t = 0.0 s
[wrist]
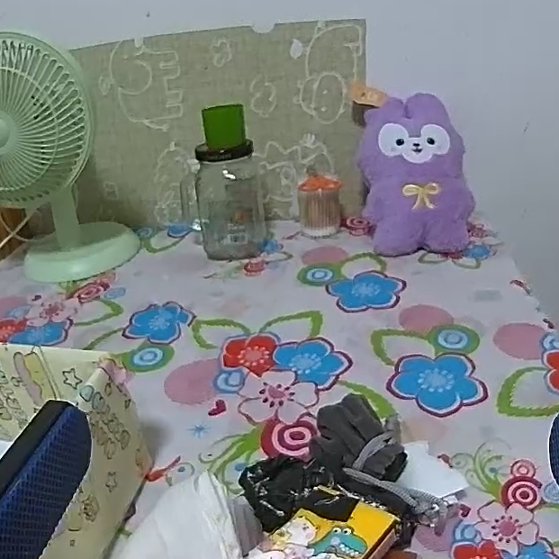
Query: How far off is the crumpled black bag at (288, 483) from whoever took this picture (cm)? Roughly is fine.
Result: 30 cm
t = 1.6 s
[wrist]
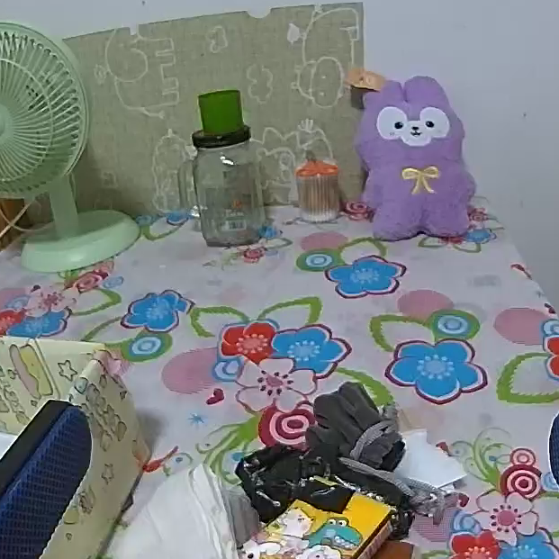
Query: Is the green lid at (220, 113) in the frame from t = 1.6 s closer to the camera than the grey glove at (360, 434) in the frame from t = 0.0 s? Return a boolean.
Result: false
